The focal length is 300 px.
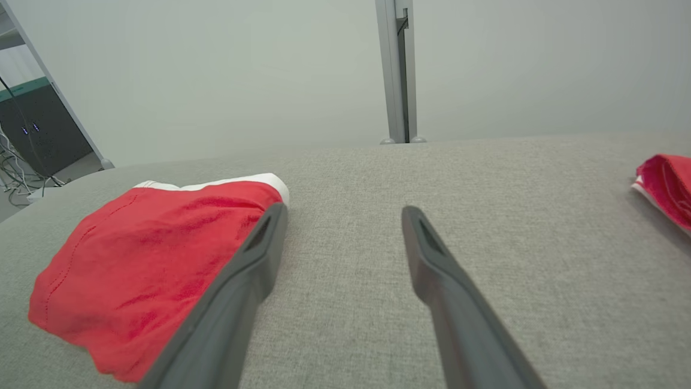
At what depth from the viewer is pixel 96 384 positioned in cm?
17.3

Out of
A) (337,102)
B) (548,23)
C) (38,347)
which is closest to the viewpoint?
(38,347)

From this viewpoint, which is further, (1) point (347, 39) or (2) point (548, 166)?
(1) point (347, 39)

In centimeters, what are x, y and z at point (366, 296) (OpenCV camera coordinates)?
(1.4, 6.5, 18.8)

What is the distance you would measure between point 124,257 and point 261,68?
582 mm

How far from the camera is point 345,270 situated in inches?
8.24

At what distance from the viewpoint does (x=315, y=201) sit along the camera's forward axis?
293mm

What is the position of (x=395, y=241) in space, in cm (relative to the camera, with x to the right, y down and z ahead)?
(3.8, 3.6, 22.4)

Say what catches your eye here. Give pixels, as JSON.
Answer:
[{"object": "dark cabinet", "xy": [49, 129]}]

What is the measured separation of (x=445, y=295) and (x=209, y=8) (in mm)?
767

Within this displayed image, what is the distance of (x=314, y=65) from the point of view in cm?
64.1

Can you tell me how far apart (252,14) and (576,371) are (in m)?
0.732

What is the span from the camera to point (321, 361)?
6.31 inches

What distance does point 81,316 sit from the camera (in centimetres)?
17.2

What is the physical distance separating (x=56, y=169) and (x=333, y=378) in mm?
2145

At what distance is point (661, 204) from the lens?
192 mm

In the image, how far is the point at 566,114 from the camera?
572 millimetres

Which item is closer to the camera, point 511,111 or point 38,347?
point 38,347
